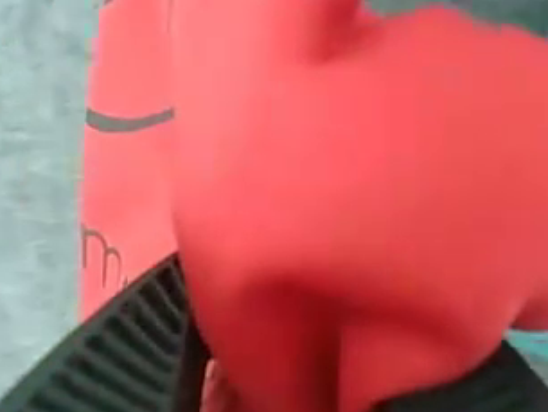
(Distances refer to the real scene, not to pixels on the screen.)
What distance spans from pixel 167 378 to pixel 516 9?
0.672 feet

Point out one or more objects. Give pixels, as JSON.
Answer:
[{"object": "red shirt", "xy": [347, 180]}]

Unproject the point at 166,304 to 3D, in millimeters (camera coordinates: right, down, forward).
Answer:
(-15, 14, 116)

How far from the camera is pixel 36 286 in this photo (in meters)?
0.29

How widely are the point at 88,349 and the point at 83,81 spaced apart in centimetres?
18.4

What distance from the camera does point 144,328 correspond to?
0.11 metres

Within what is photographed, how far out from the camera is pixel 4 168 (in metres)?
0.28

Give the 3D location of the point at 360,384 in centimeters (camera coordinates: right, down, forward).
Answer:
(1.1, 2.2, 10.2)

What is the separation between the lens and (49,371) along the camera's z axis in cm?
10.1

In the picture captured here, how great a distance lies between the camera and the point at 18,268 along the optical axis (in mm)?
288

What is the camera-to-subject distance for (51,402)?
0.316 feet

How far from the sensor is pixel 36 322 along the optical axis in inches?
11.46

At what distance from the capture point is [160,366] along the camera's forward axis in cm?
10.4
